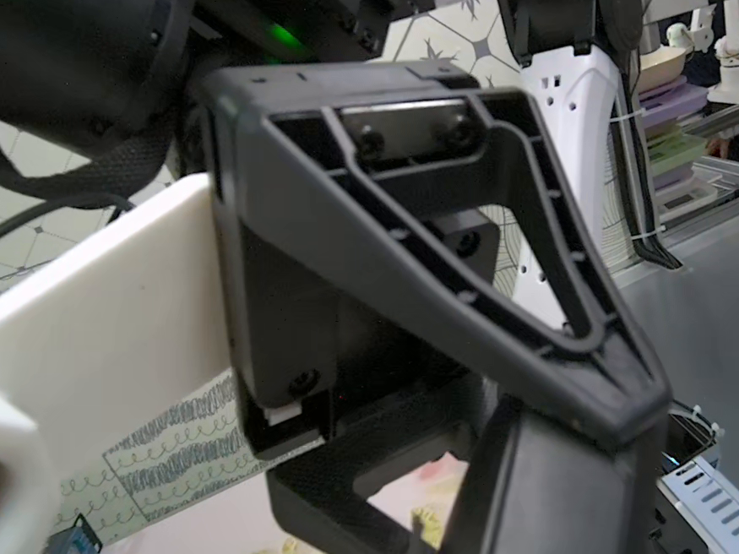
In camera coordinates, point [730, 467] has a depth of 40 cm.
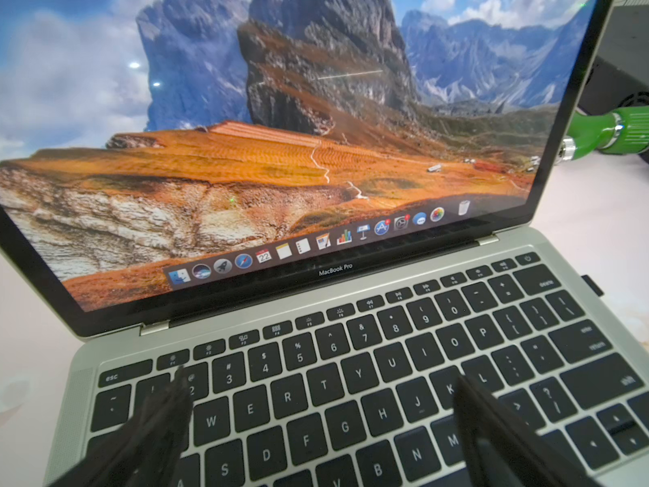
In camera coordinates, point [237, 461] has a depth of 13 cm.
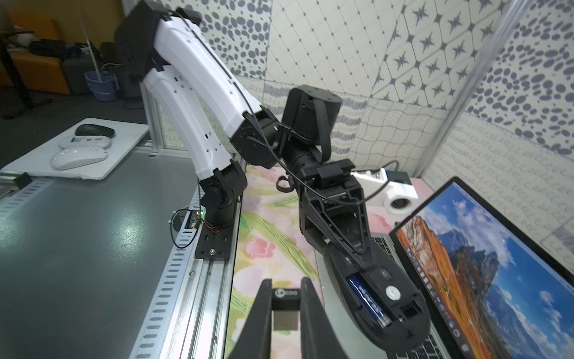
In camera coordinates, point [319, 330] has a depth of 6 cm.
